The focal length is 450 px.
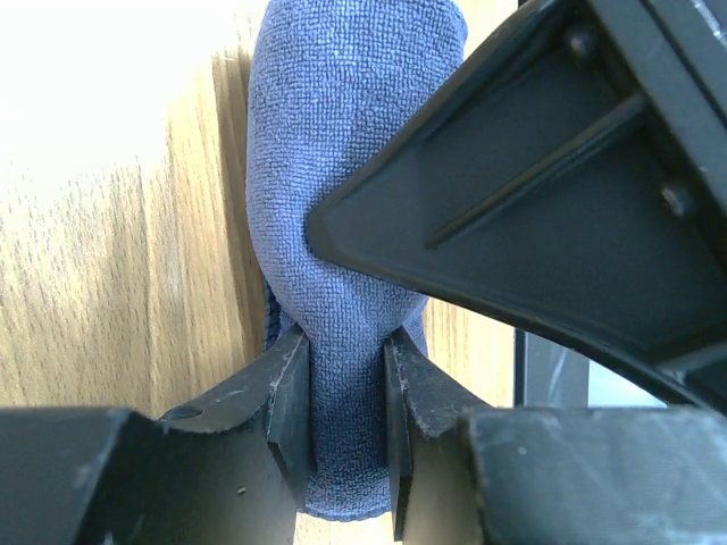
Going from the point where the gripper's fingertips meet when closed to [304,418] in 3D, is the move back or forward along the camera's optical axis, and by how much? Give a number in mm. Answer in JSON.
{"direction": "back", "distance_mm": 33}

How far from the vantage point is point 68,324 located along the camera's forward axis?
11.2 centimetres

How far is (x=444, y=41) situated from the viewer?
111mm

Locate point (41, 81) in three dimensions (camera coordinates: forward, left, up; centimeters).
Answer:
(10.4, 7.7, 4.7)

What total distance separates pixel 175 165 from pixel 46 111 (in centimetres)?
3.2

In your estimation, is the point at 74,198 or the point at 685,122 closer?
the point at 685,122

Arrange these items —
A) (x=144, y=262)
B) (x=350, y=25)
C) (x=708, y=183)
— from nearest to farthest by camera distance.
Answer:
(x=708, y=183), (x=350, y=25), (x=144, y=262)

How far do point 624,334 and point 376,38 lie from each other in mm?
84

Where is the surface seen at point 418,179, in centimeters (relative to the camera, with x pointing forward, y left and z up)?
(9.8, -1.1, 2.2)

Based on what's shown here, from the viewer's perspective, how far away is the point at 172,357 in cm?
13.2

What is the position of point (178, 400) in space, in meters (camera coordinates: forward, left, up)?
(0.135, 0.057, -0.037)

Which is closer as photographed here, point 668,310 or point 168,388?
point 668,310

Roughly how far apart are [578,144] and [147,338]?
0.118 m

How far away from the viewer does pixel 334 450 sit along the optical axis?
123 mm

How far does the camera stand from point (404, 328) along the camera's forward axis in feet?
0.430

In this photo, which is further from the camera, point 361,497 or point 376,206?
point 361,497

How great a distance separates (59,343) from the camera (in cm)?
11.1

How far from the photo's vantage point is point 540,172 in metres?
0.081

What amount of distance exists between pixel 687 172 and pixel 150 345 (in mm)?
131

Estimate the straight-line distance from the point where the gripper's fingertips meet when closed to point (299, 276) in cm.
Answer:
3.8

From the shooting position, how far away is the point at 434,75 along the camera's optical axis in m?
0.111

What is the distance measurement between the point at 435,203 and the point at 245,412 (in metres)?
0.057

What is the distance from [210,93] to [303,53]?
43mm

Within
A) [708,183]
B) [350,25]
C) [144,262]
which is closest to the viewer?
[708,183]

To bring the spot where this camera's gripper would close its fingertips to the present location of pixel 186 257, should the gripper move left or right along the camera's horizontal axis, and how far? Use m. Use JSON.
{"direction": "left", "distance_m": 0.048}

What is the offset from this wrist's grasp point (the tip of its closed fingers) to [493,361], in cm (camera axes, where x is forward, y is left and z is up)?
(13.3, -8.6, -3.6)

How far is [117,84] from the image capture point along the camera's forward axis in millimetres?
116
